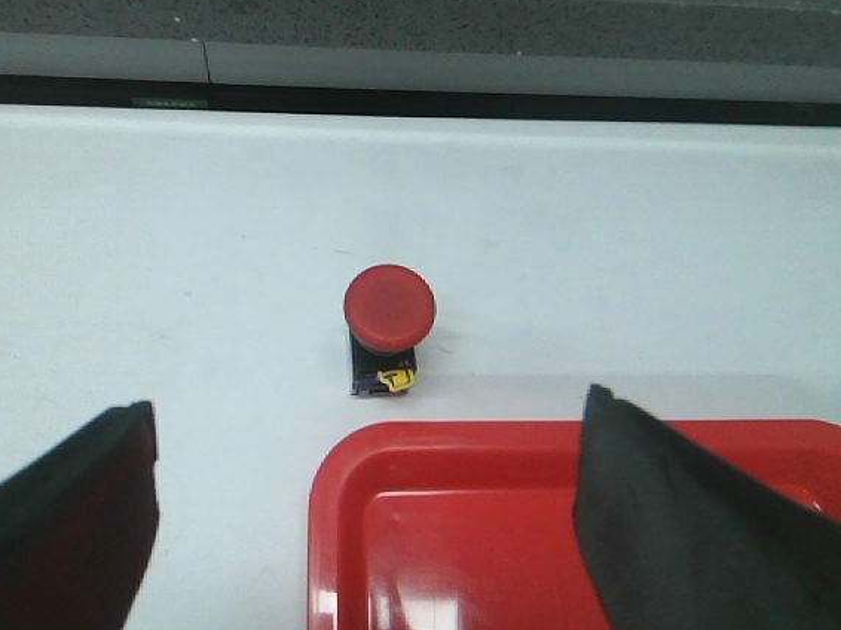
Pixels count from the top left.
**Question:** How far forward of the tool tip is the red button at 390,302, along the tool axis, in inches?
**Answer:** about 7.1 inches

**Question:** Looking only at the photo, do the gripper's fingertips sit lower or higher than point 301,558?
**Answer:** higher

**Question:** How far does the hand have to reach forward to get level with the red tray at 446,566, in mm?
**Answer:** about 160 millimetres

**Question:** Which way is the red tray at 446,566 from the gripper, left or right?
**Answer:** right

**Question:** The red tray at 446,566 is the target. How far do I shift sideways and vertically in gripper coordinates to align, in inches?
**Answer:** 1.5 inches right, 6.2 inches down

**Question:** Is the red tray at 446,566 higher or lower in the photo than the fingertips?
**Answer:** lower

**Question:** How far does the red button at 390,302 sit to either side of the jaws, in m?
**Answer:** 0.013 metres right

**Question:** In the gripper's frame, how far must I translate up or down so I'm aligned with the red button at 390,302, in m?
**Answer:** 0.040 metres down

